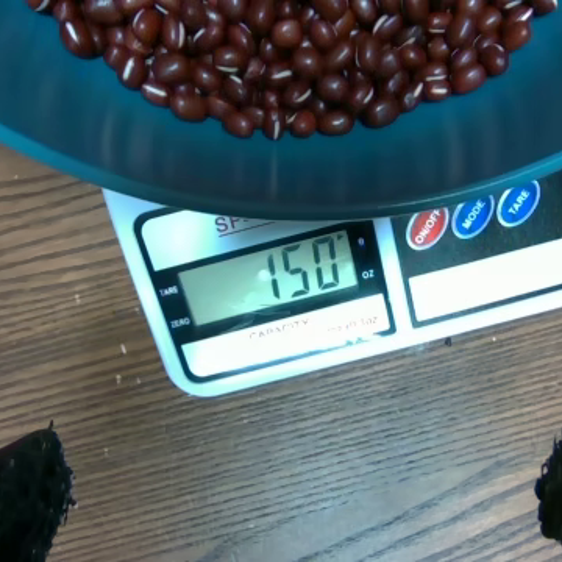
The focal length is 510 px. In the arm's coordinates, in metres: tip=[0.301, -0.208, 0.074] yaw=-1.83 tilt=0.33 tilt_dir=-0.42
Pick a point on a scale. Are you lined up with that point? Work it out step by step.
Scale: pixel (278, 298)
Where the gripper would land: (303, 361)
Gap right in the picture ≈ -0.008 m
Gap up in the picture ≈ 0.021 m
Picture right, in the arm's axes = (cos(yaw), sin(yaw)) = (cos(-1.83), sin(-1.83)) = (-0.256, -0.967)
Picture up, in the arm's axes = (-sin(yaw), cos(yaw)) = (0.967, -0.256)
Move = gap right × picture right + gap up × picture up = -0.008 × (-0.256, -0.967) + 0.021 × (0.967, -0.256) = (0.022, 0.002) m
Target = tip + move = (0.301, -0.208) + (0.022, 0.002) = (0.323, -0.206) m
Distance to move = √(0.022² + 0.002²) = 0.022 m
Lined up (within 0.02 m)? 0.022 ≥ 0.02, so no
